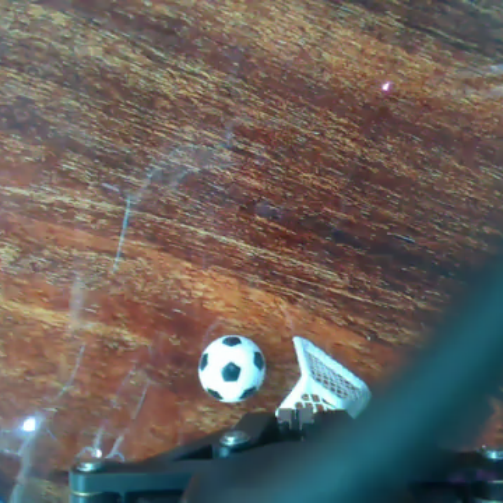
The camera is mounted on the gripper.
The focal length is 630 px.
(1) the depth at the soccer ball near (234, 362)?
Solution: 33.1 cm.
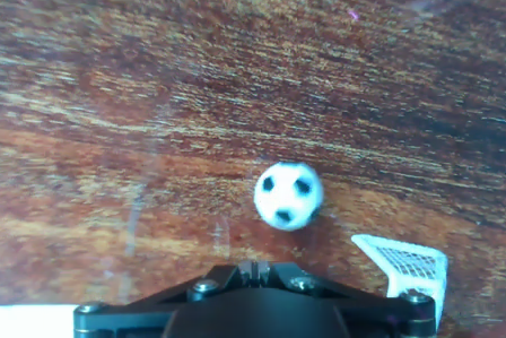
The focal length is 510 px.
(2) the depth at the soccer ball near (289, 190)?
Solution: 27.2 cm.
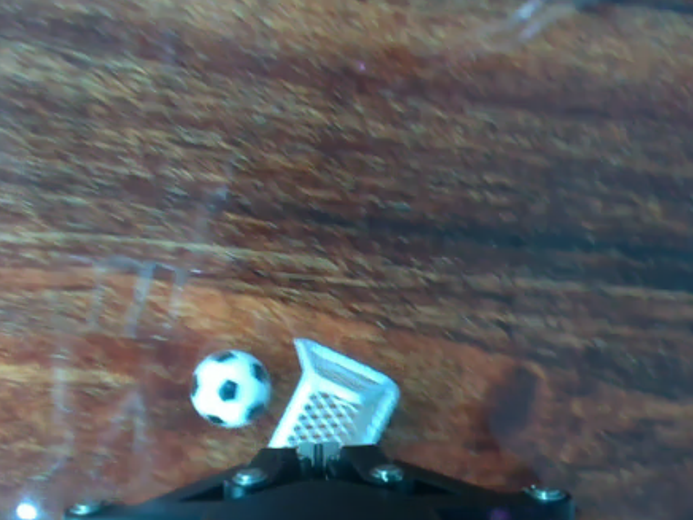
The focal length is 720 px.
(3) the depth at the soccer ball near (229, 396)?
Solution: 32.7 cm.
